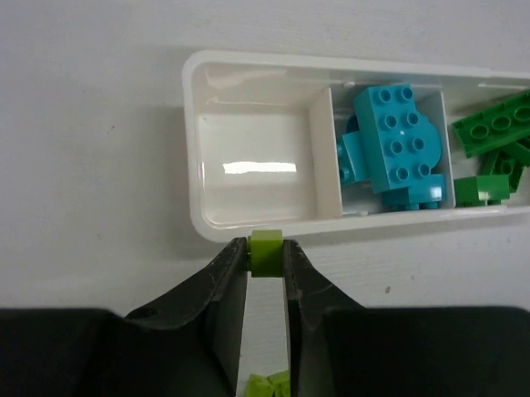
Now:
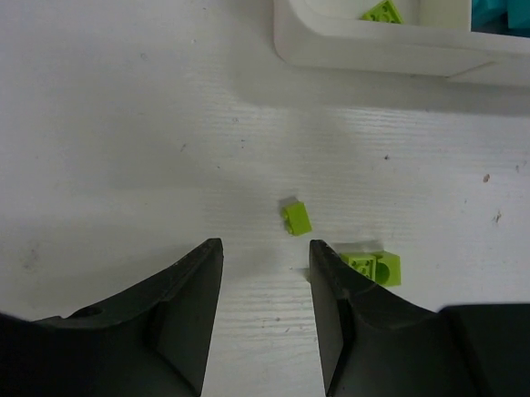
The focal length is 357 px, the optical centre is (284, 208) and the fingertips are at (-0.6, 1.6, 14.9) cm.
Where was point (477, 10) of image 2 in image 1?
[349, 182]
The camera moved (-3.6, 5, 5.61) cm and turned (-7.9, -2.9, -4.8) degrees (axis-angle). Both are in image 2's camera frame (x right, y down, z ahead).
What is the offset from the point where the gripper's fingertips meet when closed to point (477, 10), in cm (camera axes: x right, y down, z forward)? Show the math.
Match in image 1: (349, 182)
Lens distortion: small
Without the rotation = (349, 182) rotated by (7.9, 2.9, 4.8) degrees = (373, 138)
Parallax in y = 138 - 10 = 128 px
Pixels from centre = 138 - 208 = -70 px
Depth = (focal length × move down - pixels from centre × move ahead) / parallax = (357 × 5 - (-70) × 5.61) / 128 = (1785 - (-392.7)) / 128 = 2177.7 / 128 = 17.0 cm
Right of the camera = (x - centre x) × depth / focal length = (477 - 284) × 17.0 / 357 = 9.2 cm
Down from the camera = (y - centre y) × depth / focal length = (10 - 208) × 17.0 / 357 = -9.4 cm
Offset = (right, down, depth) - fingertips = (9.2, -9.4, 17.0) - (-0.6, 1.6, 14.9) = (9.8, -11.0, 2.1) cm
Would the fingertips close on that exact spot? no
